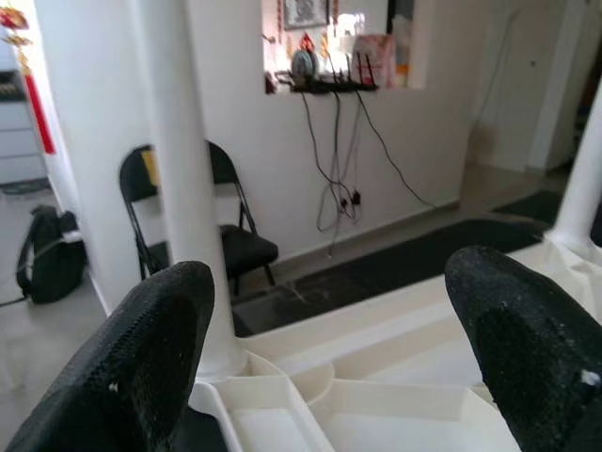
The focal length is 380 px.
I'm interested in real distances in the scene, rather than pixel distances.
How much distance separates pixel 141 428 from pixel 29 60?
5.159 ft

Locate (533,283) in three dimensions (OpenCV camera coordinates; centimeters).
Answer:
(4.8, 1.3, 7.4)

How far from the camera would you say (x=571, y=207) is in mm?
436

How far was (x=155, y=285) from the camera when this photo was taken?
7.7cm

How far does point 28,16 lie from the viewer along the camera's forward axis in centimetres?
103.9

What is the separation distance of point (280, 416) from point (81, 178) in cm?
118.8

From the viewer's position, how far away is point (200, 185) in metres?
0.249

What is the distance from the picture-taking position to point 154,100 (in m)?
0.226

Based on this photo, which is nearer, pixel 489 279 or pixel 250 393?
pixel 489 279

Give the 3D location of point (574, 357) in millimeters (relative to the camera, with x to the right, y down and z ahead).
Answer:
(45, 22, 60)

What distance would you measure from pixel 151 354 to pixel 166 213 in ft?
0.654

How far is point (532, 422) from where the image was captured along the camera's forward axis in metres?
0.068

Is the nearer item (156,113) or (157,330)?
(157,330)

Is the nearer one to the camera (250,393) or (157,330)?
(157,330)

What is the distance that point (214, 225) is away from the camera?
265 mm

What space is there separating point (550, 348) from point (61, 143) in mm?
1414

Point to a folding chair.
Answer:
[248,250]

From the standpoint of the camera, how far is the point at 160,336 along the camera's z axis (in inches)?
2.75
